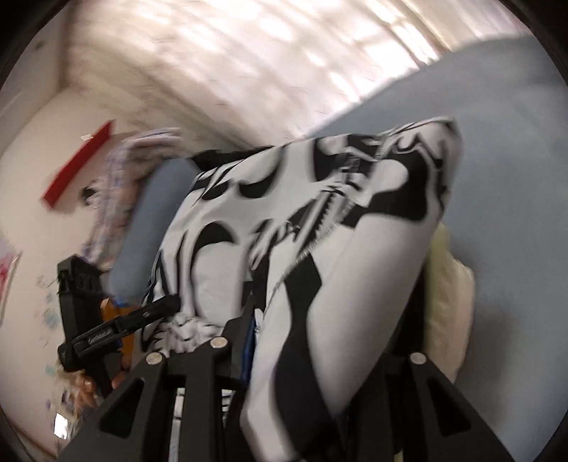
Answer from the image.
Out of point (187,242) and point (321,264), which one is the farther away? Use a full sentence. -> Comparing point (187,242) with point (321,264), the object at greater depth is point (187,242).
Give me the range from the camera to point (216,308). [centimeters] Use a full sentence. -> From the lens, point (216,308) is about 17.4 cm away.
How far does point (409,272) lie from the point of view of this shot? [centimeters] Use a full sentence. -> In camera coordinates, point (409,272) has a depth of 6.5 cm.
If you measured from the camera, would point (362,414) or point (190,135) be closer? Use a full sentence. -> Looking at point (362,414) and point (190,135), what sits nearer the lens is point (362,414).
Camera distance of point (351,348)? [centimeters] Use a full sentence. -> The camera is separated from point (351,348) by 6.0 cm.
What's the distance between point (216,308) and point (351,348)? [centimeters] Use a full sentence. -> From point (216,308) to point (351,348) it is 14.0 cm.
Estimate the true distance between point (362,414) and point (187,242). [centimeters] Use a full sentence. -> Measured in 3D, the distance from point (362,414) to point (187,242) is 22.3 cm.
